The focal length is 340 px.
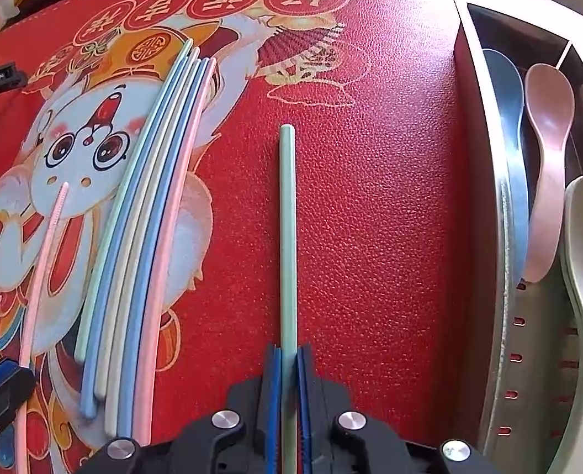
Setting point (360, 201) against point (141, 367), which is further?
point (360, 201)

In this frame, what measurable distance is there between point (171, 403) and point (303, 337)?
0.064 m

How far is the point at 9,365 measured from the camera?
4.95 inches

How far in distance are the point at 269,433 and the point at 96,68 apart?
0.992 ft

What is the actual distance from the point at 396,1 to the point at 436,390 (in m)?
0.285

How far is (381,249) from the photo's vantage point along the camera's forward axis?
0.144 metres

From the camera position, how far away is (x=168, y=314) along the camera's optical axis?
0.467ft

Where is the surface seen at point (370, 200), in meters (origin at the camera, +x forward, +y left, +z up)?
(0.154, -0.037, 0.017)

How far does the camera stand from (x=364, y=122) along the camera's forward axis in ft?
0.568

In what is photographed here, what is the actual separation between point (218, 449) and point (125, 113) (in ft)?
0.695

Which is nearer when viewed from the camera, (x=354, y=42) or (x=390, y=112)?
(x=390, y=112)

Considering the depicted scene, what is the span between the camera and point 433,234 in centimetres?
14.4

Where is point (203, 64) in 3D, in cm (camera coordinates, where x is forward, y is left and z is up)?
(20.4, 5.8, 11.8)

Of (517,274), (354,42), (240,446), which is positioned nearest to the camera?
(240,446)

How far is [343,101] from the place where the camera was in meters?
0.181

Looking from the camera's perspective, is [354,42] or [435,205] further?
[354,42]

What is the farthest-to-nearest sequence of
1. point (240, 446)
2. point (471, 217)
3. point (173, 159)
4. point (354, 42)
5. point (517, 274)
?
point (354, 42), point (173, 159), point (471, 217), point (517, 274), point (240, 446)

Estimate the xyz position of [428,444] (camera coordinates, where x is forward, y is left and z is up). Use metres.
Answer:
(0.109, -0.055, -0.081)

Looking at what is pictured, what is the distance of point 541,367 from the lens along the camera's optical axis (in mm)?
113

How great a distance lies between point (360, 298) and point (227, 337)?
0.058 meters

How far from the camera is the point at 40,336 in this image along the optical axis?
0.473 feet

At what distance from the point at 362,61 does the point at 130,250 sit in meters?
0.176

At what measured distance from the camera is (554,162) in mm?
131
